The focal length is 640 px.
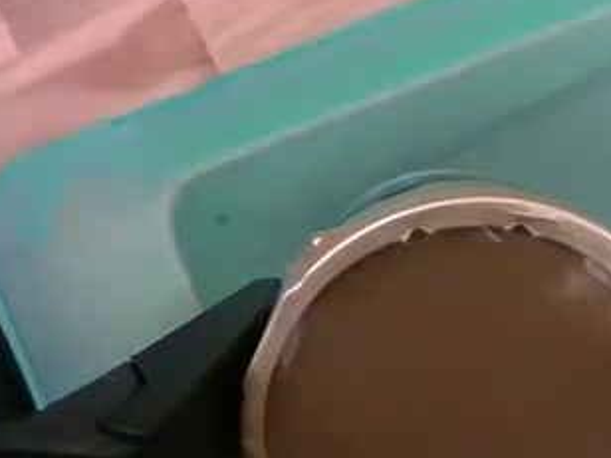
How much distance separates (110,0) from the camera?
20.3 cm

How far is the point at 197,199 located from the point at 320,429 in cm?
13.3

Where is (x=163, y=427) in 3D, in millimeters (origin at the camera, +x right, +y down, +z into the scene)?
(-13, 19, 66)

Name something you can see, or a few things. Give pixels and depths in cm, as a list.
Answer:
- round gold-lidded jar [479, 375]: 7.6 cm

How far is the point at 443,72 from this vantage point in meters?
0.180

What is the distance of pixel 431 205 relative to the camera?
74 millimetres

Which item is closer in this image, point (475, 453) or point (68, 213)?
point (475, 453)

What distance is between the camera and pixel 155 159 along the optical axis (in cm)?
20.5

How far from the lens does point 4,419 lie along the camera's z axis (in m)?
0.213

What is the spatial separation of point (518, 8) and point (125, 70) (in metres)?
0.120

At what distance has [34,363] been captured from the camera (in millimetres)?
224

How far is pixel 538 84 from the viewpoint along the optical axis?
0.173 meters

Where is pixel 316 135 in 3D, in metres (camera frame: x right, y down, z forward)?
(0.004, -0.028, 0.191)

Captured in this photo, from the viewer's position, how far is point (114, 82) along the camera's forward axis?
0.206 meters

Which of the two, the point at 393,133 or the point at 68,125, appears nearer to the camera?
the point at 393,133

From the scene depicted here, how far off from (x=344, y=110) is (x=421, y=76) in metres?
0.025

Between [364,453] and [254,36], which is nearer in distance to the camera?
[364,453]
